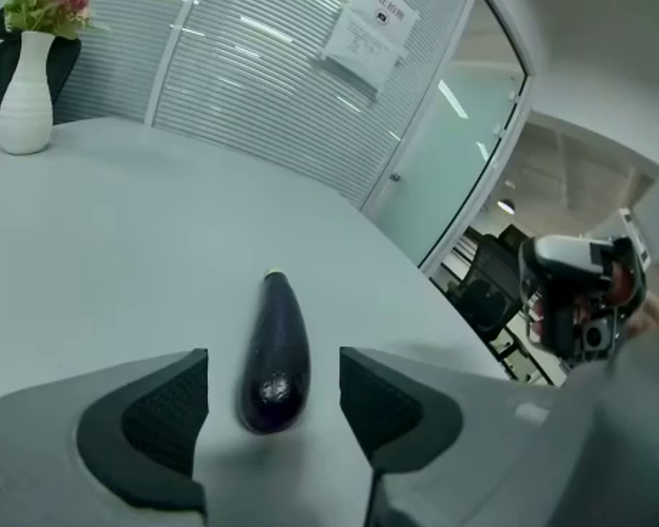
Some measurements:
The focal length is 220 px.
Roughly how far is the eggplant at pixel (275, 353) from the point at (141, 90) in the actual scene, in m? Somewhere around 0.990 meters.
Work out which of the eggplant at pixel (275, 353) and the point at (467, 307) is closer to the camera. The eggplant at pixel (275, 353), I think.
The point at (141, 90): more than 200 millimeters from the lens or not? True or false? True.
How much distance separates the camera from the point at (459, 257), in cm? That's 207.2 centimeters.
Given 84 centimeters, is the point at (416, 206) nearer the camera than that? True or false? False.
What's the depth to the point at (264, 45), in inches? That's 21.8 inches.
